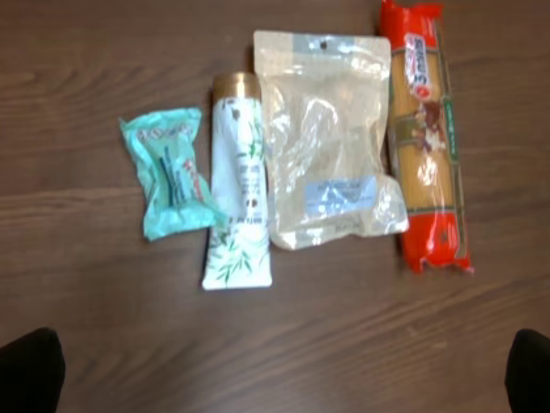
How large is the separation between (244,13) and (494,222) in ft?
1.26

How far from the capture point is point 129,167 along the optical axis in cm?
42.7

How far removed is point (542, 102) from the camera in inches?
21.50

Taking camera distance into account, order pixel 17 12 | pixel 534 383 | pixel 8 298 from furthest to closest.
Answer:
pixel 17 12
pixel 8 298
pixel 534 383

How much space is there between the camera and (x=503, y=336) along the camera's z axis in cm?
49.4

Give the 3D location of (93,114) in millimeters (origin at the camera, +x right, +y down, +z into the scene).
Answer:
(-182, -92, 426)

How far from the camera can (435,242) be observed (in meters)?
0.44

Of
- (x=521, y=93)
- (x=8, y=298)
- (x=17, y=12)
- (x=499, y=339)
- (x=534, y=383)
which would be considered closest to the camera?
(x=534, y=383)

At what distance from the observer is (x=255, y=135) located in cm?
41.3

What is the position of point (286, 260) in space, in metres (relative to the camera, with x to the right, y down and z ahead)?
(0.013, 0.057, 0.450)

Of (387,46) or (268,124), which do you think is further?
(387,46)

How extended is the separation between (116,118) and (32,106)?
0.262 feet

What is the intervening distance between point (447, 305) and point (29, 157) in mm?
469

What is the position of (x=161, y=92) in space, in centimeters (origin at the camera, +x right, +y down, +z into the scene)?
(-11.9, -11.9, 44.3)

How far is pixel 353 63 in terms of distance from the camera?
0.47m

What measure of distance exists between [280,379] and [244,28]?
1.246ft

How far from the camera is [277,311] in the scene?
1.448 ft

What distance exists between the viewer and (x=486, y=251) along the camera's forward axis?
1.648 ft

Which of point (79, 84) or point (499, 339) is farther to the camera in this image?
point (499, 339)

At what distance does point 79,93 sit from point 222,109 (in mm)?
148

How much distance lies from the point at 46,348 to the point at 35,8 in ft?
1.48

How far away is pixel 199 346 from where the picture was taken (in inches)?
16.58

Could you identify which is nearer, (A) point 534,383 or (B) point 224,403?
(A) point 534,383
